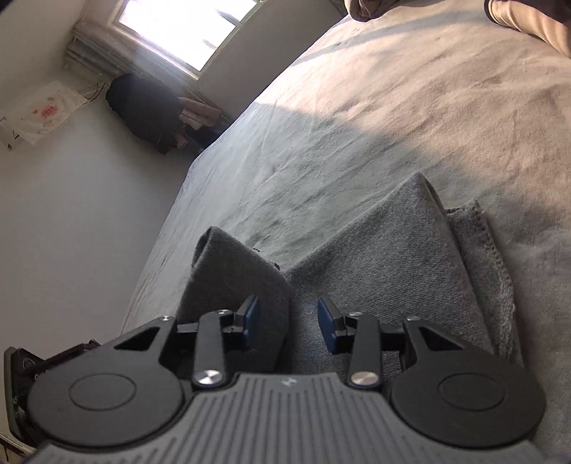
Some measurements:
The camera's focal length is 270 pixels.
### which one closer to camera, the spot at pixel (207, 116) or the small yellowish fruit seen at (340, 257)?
Not in frame.

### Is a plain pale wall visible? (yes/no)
Yes.

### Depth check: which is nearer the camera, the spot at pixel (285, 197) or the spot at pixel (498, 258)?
spot at pixel (498, 258)

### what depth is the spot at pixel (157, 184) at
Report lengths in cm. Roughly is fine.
217

